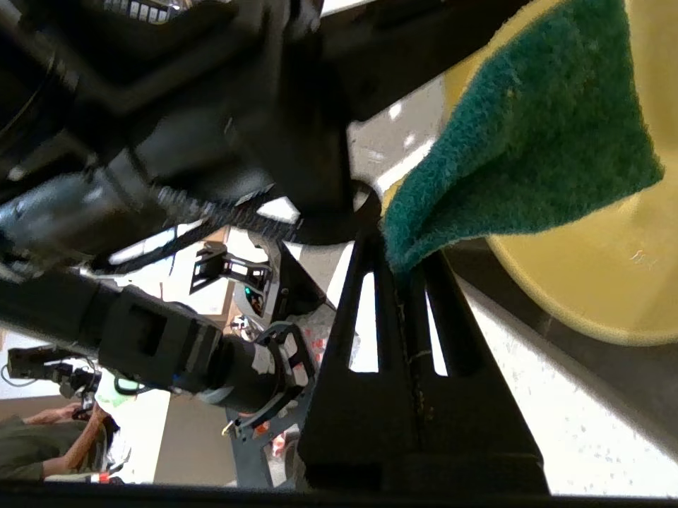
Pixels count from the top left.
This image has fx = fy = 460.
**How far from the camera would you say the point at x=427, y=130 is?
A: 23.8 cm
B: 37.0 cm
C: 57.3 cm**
B: 37.0 cm

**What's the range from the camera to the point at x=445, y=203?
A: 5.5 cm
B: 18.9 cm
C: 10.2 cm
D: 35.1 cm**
C: 10.2 cm

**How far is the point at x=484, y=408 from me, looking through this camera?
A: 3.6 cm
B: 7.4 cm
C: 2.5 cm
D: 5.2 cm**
B: 7.4 cm

